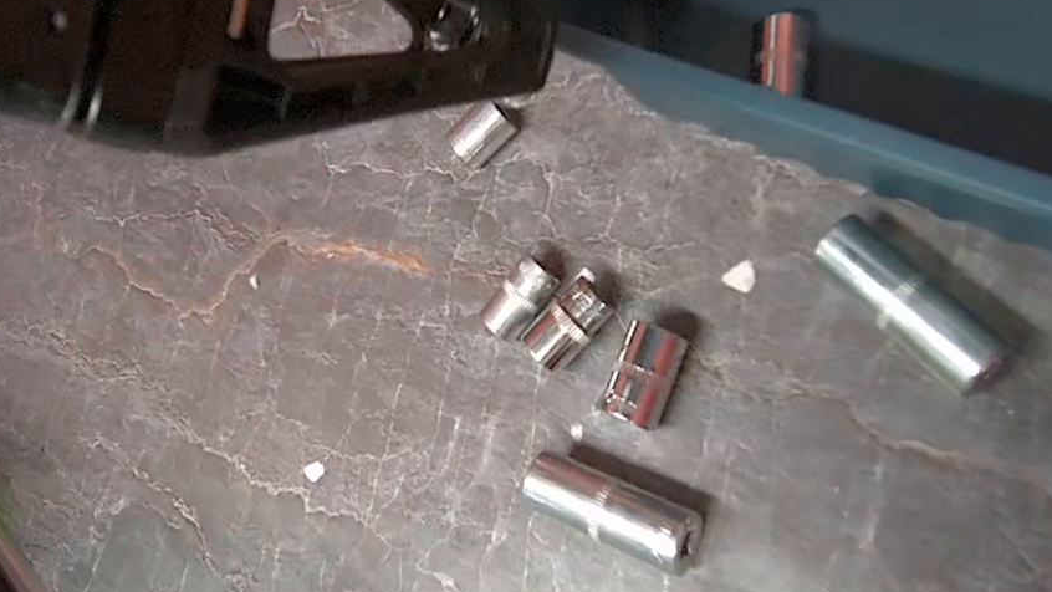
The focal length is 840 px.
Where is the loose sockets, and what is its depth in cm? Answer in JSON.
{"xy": [614, 511], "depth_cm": 22.1}
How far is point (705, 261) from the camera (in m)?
0.241
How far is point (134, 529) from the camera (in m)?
0.333
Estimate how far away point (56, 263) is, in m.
0.403
